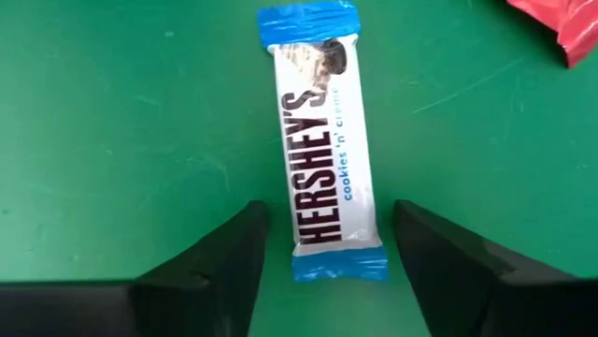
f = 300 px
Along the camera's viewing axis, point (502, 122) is 10.7 cm out.
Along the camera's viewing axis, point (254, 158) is 10.6 cm out.
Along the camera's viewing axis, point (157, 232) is 10.7 cm out.
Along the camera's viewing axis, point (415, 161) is 10.7 cm out.
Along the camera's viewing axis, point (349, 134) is 10.4 cm out.
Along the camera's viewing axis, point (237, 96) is 10.5 cm out.
